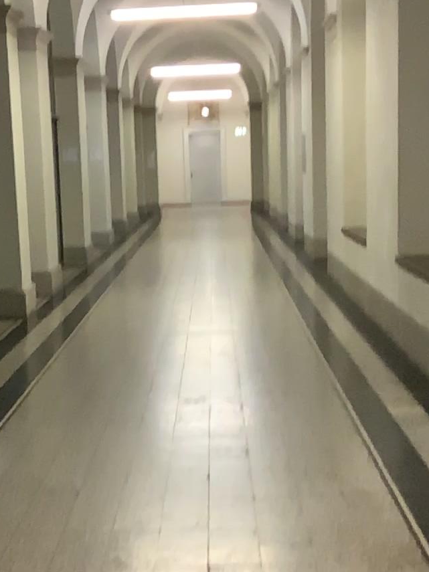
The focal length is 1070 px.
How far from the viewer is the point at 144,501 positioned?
15.3 ft

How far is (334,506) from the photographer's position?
15.0 ft

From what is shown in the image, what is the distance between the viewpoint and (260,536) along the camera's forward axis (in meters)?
4.23

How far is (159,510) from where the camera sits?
178 inches
